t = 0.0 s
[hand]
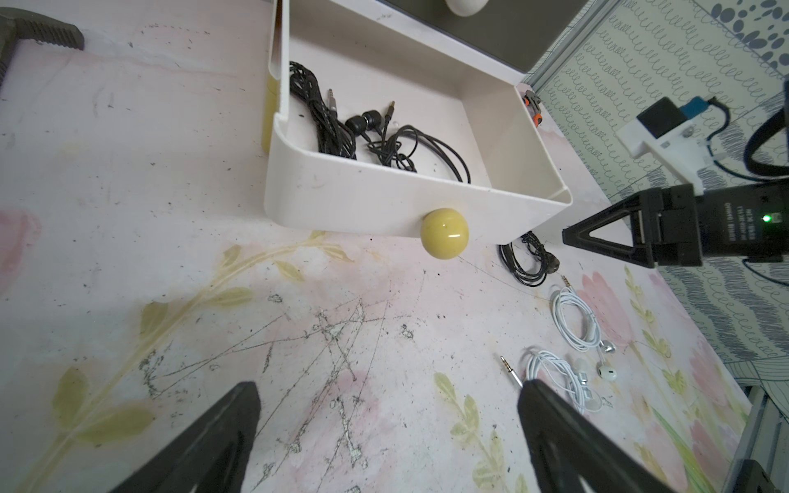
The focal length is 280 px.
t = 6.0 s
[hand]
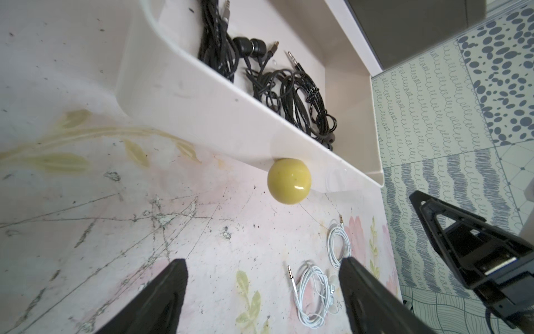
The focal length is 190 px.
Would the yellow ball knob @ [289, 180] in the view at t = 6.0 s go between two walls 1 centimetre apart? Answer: no
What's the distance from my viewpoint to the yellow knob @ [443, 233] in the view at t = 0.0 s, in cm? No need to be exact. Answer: 16 centimetres
